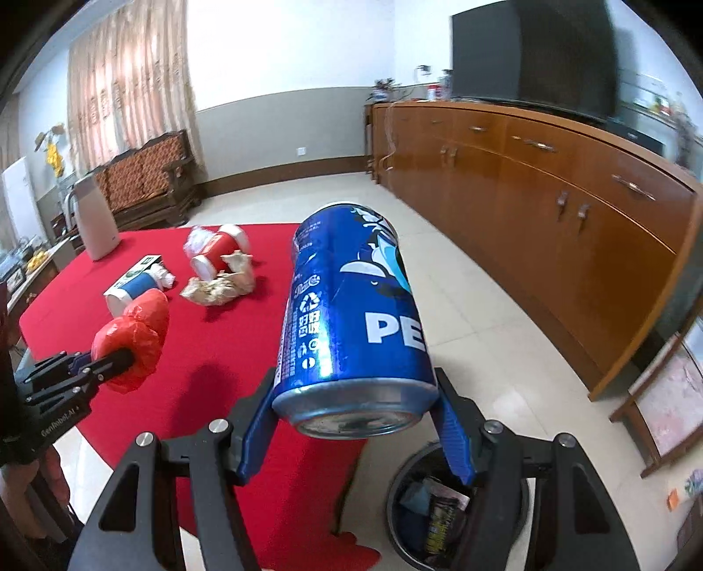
camera to the point at (456, 352) distance pls
Don't use digits.
Eighty-three centimetres.

Distance between the point at (458, 488) and the point at (350, 160) please
Don't use digits.
Two hundred eighty-seven centimetres.

So how much further back is the point at (284, 492) than the point at (367, 324), then? Don't use digits.
Eight centimetres.

Quick one: depth of the point at (201, 167)? Don't use digits.
Two hundred sixteen centimetres.

For this image, is the camera closer to the point at (458, 488) or not, when compared with the point at (350, 160)?
Yes.

Quick one: depth of the point at (392, 529)? Don't use digits.
Twenty-eight centimetres.

The point at (367, 324) and the point at (201, 167): distance? Don't use digits.
Two hundred ninety-four centimetres.

